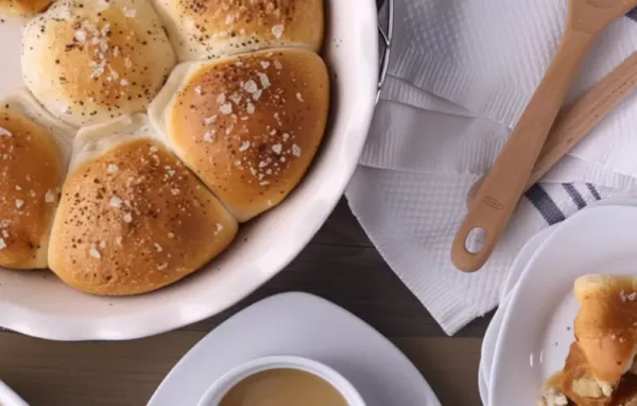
- Find the depth of the golden brown dinner roll seen at <132, 215>.
- Approx. 586 millimeters
- Determine whether the golden brown dinner roll seen at <132, 215> is narrower than 56 millimeters. Yes or no?
- No
- Could you tell me how far apart the golden brown dinner roll seen at <132, 215> and the wooden utensil handle seen at <519, 156> really are?
- Approx. 205 millimeters
